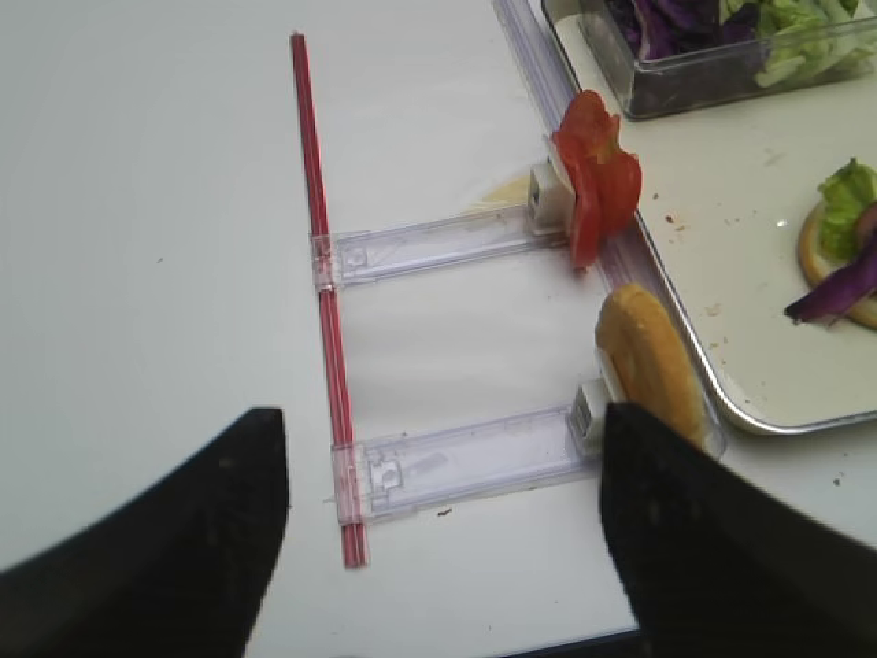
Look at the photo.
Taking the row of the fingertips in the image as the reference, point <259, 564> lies below it.
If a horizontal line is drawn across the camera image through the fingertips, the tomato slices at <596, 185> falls above it.
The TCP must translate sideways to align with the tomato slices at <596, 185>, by 8.8 centimetres right.
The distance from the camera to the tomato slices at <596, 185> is 37.1 centimetres.
